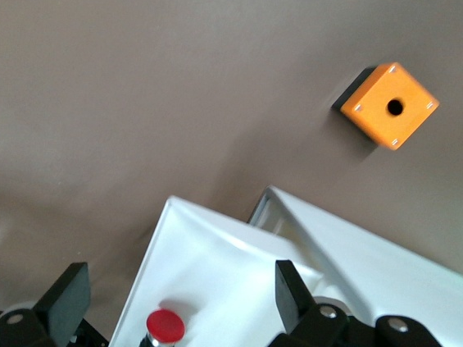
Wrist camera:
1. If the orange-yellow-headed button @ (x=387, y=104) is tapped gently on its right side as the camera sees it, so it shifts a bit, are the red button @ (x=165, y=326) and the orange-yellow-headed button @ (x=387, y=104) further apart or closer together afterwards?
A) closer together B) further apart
A) closer together
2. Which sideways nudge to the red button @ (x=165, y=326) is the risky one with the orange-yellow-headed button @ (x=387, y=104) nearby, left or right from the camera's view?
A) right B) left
A) right
